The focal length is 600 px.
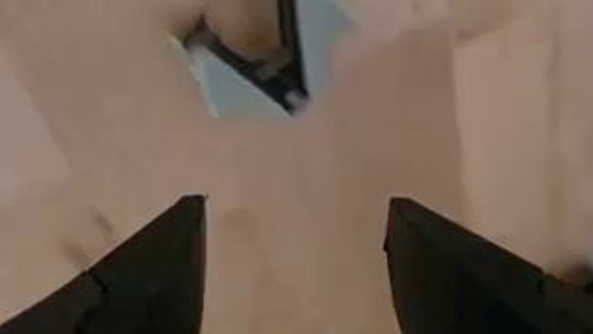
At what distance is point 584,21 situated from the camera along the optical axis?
25.4 centimetres

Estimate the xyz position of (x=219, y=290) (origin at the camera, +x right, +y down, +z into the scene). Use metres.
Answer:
(-0.033, 0.052, 0.256)

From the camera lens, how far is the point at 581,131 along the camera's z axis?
0.290 m

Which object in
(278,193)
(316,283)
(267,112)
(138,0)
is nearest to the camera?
(138,0)

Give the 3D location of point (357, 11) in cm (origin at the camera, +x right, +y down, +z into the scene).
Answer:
(2.1, -5.5, 21.0)

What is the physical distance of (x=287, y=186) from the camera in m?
0.240

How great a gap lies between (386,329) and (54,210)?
183 mm

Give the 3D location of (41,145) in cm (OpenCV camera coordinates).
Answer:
(-8.5, -0.7, 19.1)

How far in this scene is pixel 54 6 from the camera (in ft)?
0.555

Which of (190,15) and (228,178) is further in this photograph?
(228,178)

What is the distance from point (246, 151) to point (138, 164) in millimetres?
40

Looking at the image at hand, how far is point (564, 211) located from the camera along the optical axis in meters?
0.318

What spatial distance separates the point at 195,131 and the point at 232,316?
97mm

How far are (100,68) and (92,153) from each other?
31mm

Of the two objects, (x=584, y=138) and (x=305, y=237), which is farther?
(x=584, y=138)

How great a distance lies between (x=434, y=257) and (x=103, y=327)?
4.7 cm

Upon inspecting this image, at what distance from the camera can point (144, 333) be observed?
0.211 ft

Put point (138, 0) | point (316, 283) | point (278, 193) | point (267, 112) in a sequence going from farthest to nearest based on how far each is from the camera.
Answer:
point (316, 283), point (278, 193), point (267, 112), point (138, 0)

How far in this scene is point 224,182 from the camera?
22.7 centimetres

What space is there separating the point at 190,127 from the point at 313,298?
4.44 inches

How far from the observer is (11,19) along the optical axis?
16.6 centimetres

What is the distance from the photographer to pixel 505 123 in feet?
0.880

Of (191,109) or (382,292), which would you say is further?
(382,292)
